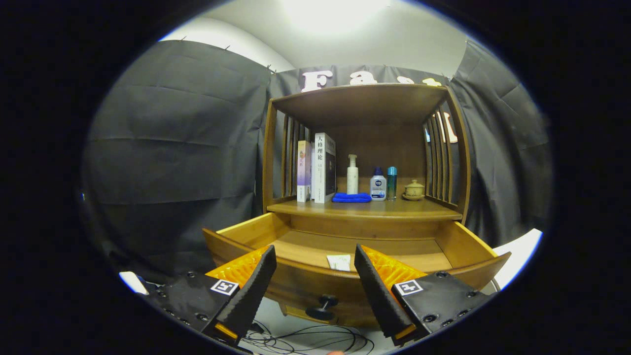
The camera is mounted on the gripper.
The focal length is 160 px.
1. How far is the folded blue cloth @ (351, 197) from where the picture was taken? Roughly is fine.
522 millimeters
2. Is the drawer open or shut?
The drawer is open.
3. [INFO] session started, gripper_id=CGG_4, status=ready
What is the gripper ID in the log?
CGG_4
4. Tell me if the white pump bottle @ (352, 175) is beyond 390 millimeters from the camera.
yes
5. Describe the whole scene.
A fisheye view shows a wooden cabinet with a shelf holding books, bottles, a blue cloth and a small lidded pot. Below the shelf is a drawer, with two gripper fingers with orange pads in front of it. Dark grey curtains hang around the cabinet, and white letters stand on top.
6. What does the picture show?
It shows a gripper in front of a wooden cabinet with a drawer and a shelf of assorted items.
